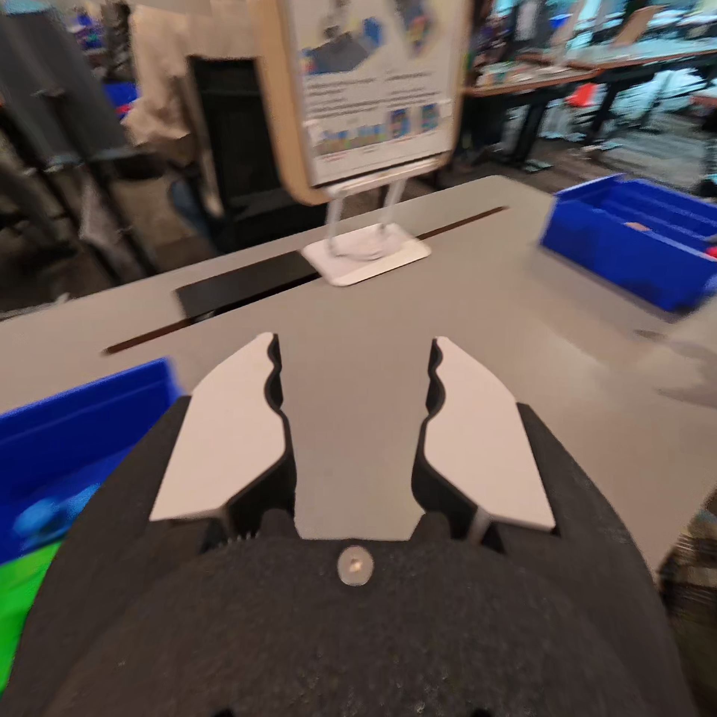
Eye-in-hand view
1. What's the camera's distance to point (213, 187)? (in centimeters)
Around 111.2 cm.
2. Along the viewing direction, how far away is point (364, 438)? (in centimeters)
That's 36.5 cm.
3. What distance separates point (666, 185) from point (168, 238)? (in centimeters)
Straight line: 414.5 cm.
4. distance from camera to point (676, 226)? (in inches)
About 23.6 in.
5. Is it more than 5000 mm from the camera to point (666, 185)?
no
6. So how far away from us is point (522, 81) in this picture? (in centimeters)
The depth is 206.4 cm.
